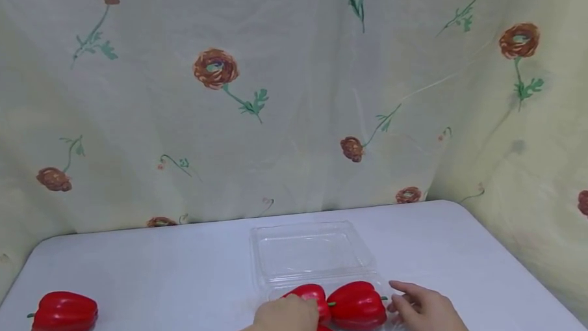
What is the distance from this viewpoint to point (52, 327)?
19.14 inches

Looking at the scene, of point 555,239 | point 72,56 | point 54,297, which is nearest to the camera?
point 72,56

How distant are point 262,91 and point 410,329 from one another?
0.476 meters

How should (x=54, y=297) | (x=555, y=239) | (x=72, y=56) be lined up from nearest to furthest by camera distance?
(x=72, y=56) < (x=54, y=297) < (x=555, y=239)

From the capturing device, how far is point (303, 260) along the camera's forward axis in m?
0.671

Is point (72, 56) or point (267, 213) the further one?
point (267, 213)

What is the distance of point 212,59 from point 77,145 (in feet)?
0.992

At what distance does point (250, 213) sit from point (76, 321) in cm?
39.7

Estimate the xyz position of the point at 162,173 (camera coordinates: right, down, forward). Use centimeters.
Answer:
(-26.5, 1.8, 64.6)

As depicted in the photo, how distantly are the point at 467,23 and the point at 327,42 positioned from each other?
251 millimetres

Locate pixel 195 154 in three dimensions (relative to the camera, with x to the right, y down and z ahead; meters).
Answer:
(-0.195, -0.024, 0.636)

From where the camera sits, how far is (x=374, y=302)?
537mm

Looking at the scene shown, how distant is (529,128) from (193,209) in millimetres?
715

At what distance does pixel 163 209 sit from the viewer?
0.712 meters

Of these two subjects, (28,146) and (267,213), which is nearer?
(28,146)

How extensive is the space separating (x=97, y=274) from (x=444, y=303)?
1.962 feet

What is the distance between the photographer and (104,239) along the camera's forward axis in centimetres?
68.5

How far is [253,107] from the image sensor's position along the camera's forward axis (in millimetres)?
603

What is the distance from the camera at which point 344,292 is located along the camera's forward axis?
0.563m

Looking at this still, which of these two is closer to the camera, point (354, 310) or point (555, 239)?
point (354, 310)

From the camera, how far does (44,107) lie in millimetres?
499

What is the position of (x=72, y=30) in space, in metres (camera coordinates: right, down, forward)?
(-0.307, -0.207, 0.436)

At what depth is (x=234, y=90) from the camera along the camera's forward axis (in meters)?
0.567
